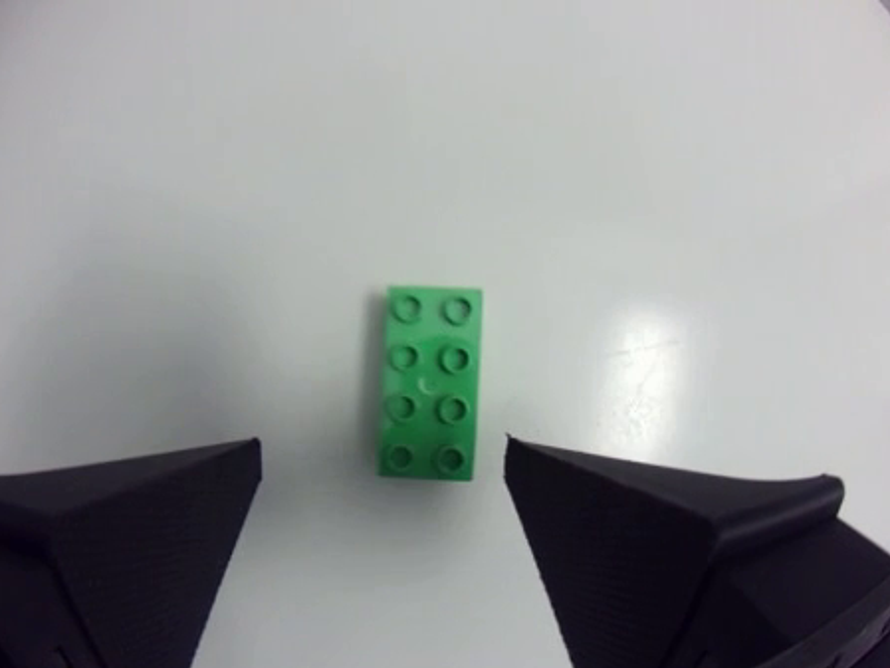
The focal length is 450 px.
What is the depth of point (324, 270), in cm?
17.0
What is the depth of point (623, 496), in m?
0.064
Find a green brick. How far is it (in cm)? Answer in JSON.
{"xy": [431, 373], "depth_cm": 14.7}
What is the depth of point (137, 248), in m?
0.182
